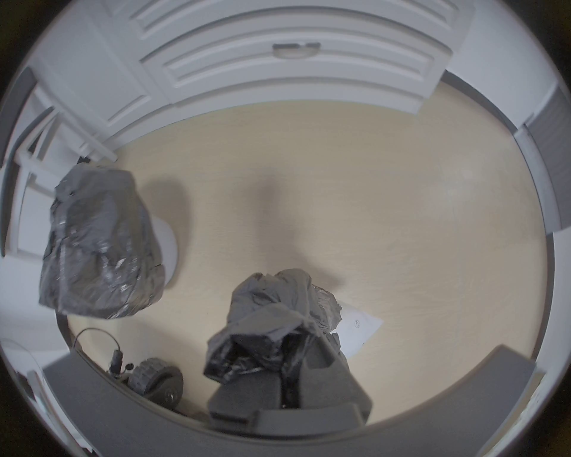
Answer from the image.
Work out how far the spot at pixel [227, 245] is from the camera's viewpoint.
300 mm.
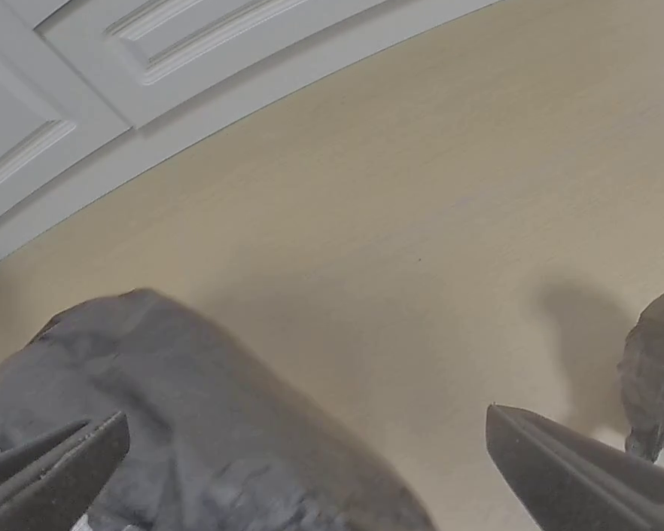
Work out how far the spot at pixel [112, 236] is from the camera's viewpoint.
503 mm.
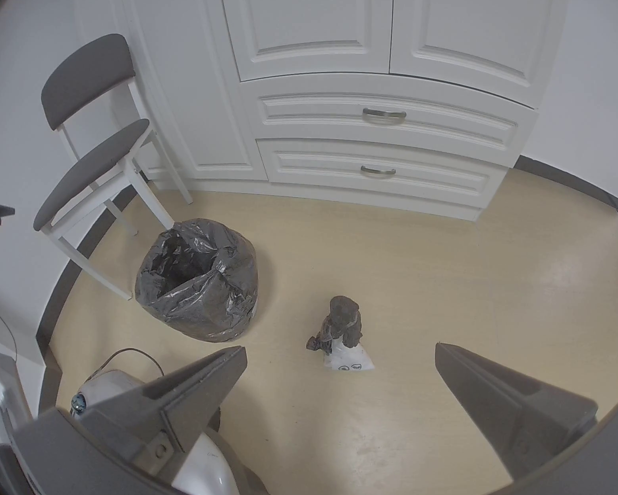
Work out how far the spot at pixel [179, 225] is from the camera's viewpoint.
437 mm.
